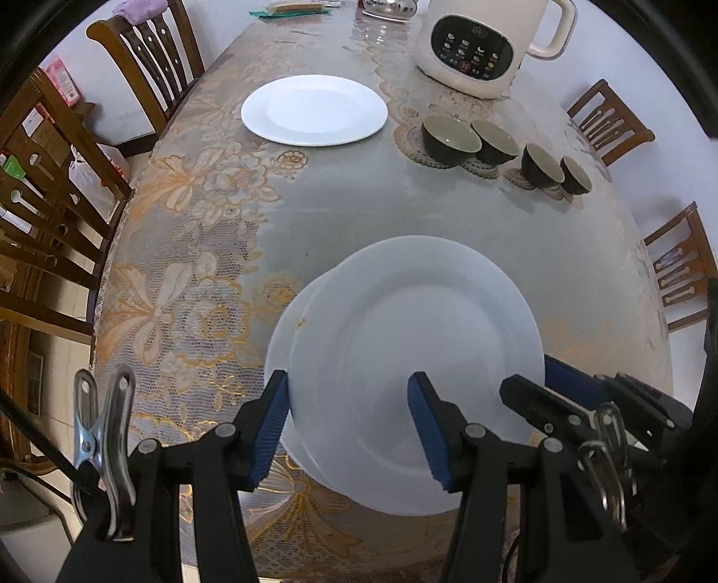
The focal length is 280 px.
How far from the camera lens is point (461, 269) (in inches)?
5.68

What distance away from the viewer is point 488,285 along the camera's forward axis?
0.477 feet

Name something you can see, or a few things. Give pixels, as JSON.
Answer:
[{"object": "lace tablecloth", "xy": [188, 315]}, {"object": "cream electric kettle", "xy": [475, 45]}]

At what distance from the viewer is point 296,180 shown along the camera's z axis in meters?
0.202

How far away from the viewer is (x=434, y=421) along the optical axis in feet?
0.271

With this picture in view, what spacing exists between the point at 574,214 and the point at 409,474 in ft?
1.171

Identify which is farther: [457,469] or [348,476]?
[348,476]

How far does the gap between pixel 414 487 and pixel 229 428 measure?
0.091 m

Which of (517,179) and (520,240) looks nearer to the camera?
(520,240)

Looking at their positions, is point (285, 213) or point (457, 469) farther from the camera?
point (285, 213)

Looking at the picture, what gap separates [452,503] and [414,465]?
3.1 centimetres

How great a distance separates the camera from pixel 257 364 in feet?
0.515

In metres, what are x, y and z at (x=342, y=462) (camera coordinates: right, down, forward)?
(-0.003, 0.070, 0.110)

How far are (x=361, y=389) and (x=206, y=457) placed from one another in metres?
0.079

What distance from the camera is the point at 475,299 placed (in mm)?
146

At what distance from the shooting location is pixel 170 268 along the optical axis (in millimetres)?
168

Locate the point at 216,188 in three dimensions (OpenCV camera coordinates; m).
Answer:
(-0.109, -0.097, 0.192)

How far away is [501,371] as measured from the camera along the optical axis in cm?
14.0
